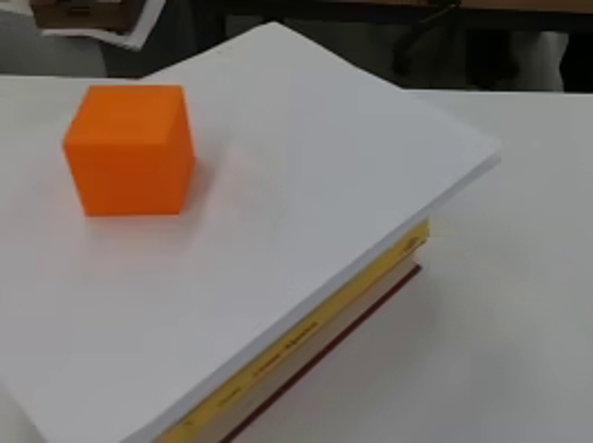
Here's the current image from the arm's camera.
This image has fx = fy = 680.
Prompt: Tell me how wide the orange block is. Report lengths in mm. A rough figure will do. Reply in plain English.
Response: Edge to edge, the orange block spans 62 millimetres.

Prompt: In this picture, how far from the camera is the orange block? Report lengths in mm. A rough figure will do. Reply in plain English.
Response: The orange block has a depth from the camera of 320 millimetres.

